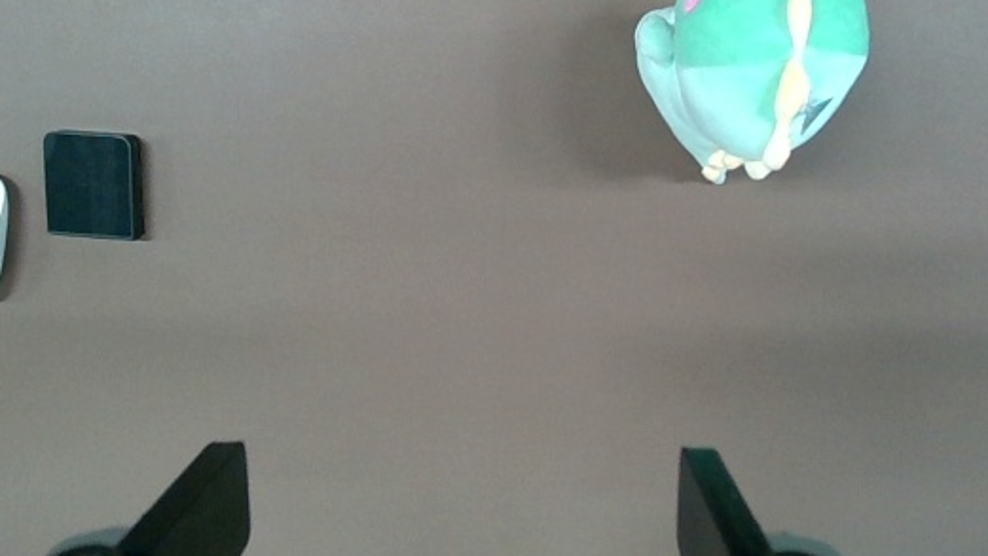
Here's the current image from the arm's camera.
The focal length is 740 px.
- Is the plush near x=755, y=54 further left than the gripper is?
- no
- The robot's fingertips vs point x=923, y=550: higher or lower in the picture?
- higher
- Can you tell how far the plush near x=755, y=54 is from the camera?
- approximately 15.0 inches
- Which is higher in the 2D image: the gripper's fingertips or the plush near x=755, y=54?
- the plush near x=755, y=54
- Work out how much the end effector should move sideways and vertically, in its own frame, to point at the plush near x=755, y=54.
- 5.3 inches to the right, then 4.3 inches up
